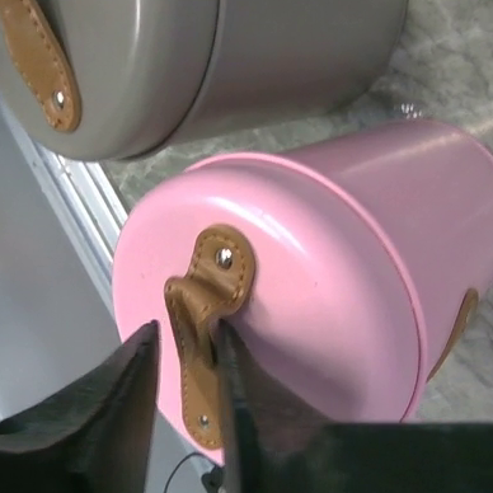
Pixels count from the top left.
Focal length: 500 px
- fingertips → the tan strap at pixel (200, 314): 18 mm.
